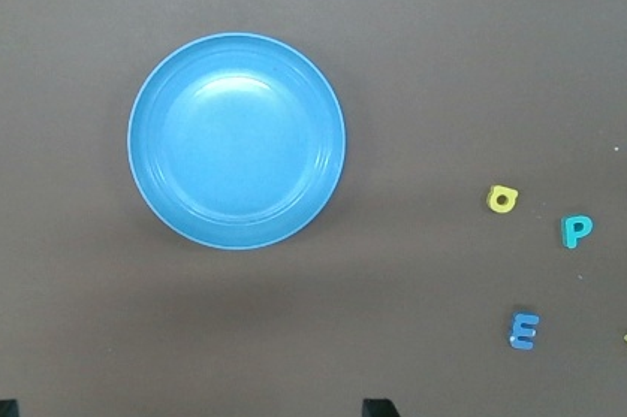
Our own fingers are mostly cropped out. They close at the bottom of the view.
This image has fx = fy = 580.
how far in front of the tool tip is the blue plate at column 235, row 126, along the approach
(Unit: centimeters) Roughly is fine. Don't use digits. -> Thirty-nine centimetres.
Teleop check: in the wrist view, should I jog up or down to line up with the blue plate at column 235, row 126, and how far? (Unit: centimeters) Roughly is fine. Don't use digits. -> Nine centimetres up.
